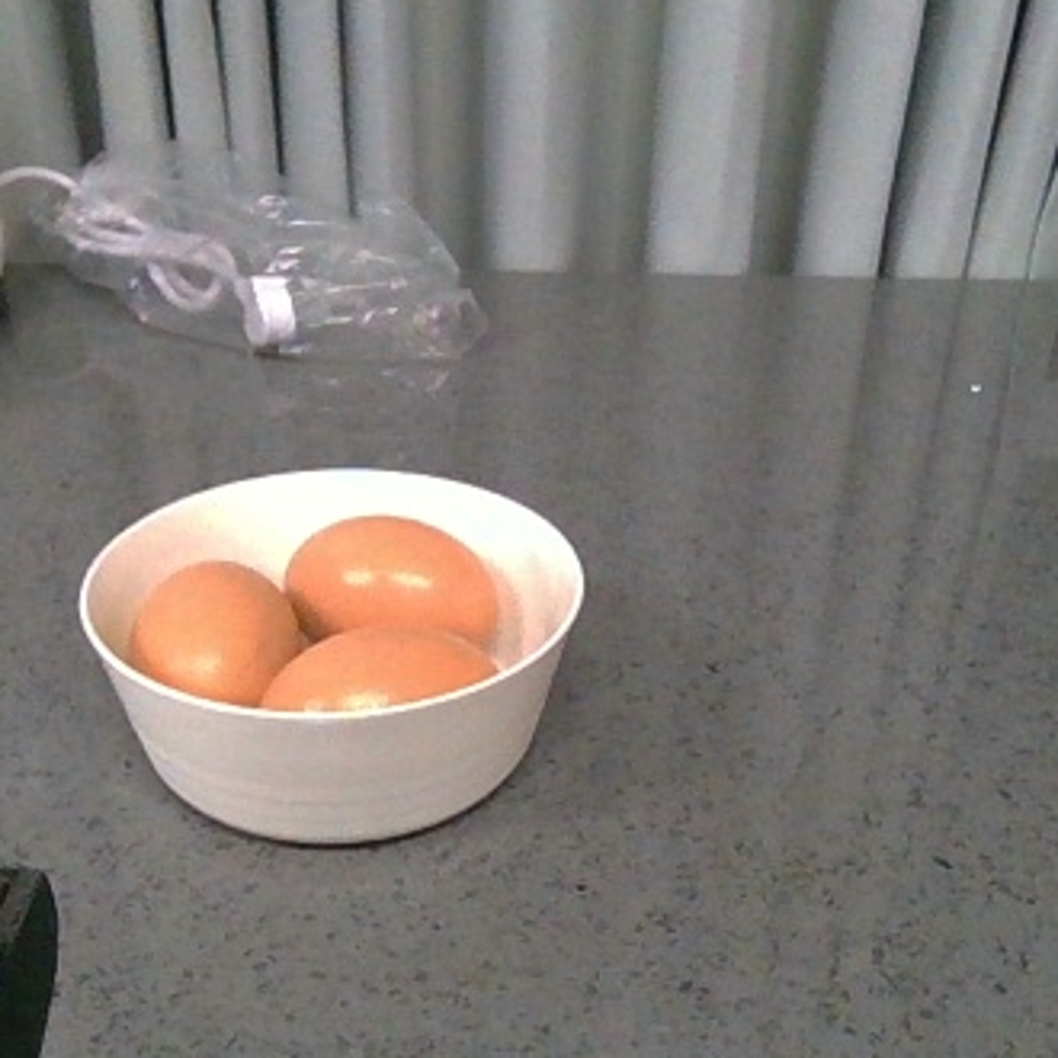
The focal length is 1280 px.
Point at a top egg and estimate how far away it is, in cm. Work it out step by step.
Position in the image: (376, 569)
Edge pixels: (286, 572), (494, 585)
Size in pixels = √((494 − 286)² + (585 − 572)²) = 208 px
Actual size ≈ 5.4 cm
Depth = focal length × actual size ÷ size in pixels = 1280 × 5.4 ÷ 208 = 33.2 cm
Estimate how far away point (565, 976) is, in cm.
25.8
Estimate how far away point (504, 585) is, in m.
0.33
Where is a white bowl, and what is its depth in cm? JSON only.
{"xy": [299, 777], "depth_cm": 26.9}
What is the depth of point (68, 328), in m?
0.61
